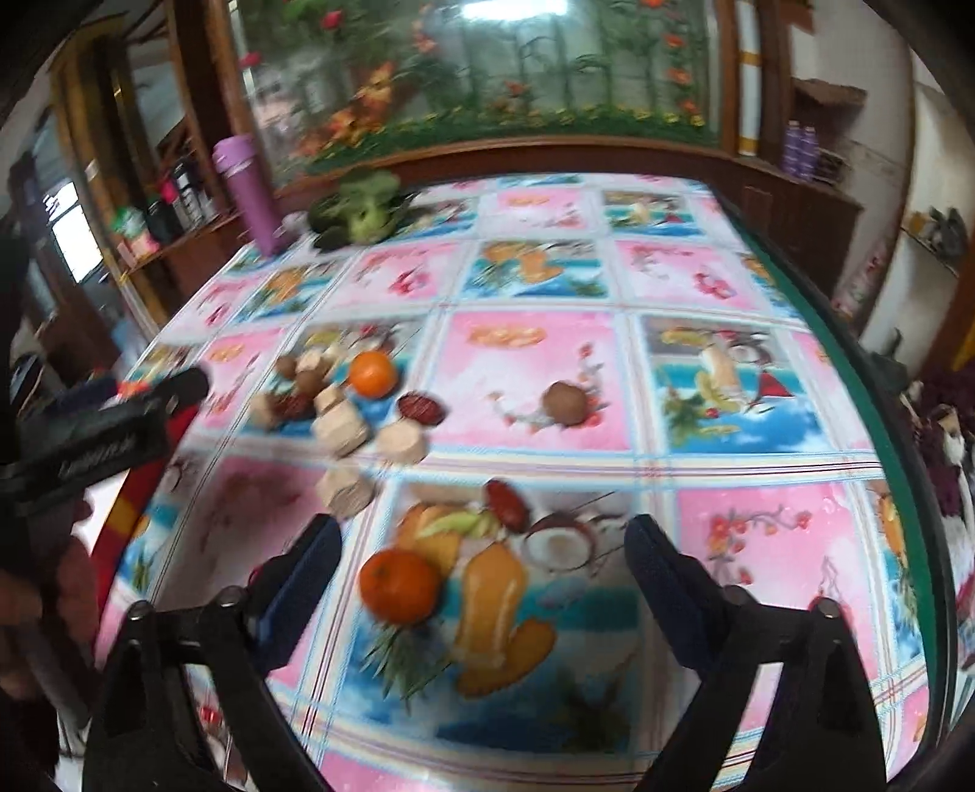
1. If the purple cylinder at (235, 155) and the brown fruit at (563, 403) were both pushed rightward across the camera's view, which of the brown fruit at (563, 403) or the purple cylinder at (235, 155) would be in the lead?
the brown fruit
2. Flicking between left and right images of a stereo camera here, which would appear to jump more: the brown fruit at (563, 403) or the purple cylinder at (235, 155)?
the brown fruit
3. If a scanner read this picture from top to bottom, which of the purple cylinder at (235, 155) or the brown fruit at (563, 403) would get scanned first?
the purple cylinder
4. From the camera's view, which side of the brown fruit at (563, 403) should I push, right or left, to slide it toward the purple cylinder at (235, 155)?
right
